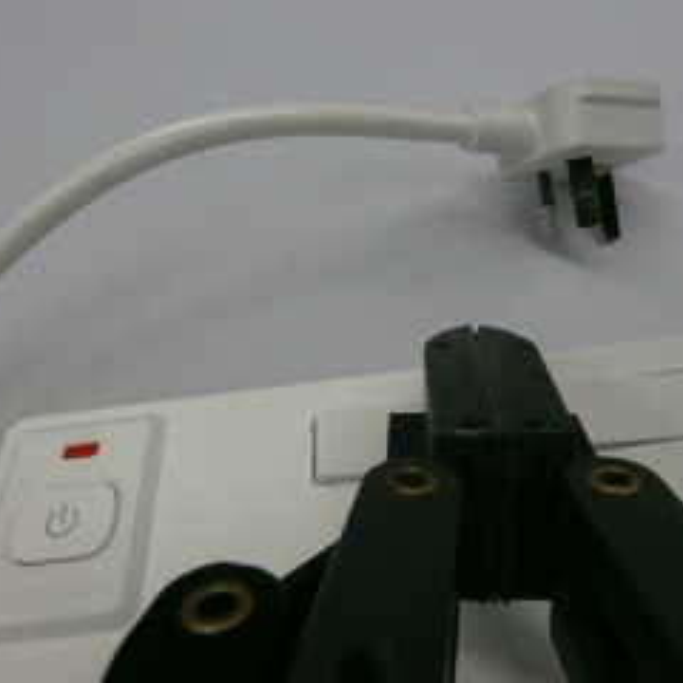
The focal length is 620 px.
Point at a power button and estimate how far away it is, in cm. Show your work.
Pixel: (64, 530)
Edge pixels: (13, 529), (115, 519)
Size in the image = √((115 - 13)² + (529 - 519)²) = 102 px
Real size ≈ 1.8 cm
Distance = focal length · real size / size in the image = 620 · 1.8 / 102 = 10.9 cm
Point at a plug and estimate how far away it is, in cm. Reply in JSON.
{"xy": [596, 120], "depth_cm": 14.6}
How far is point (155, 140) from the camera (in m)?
0.123
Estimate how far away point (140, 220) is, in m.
0.190
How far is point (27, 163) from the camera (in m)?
0.212
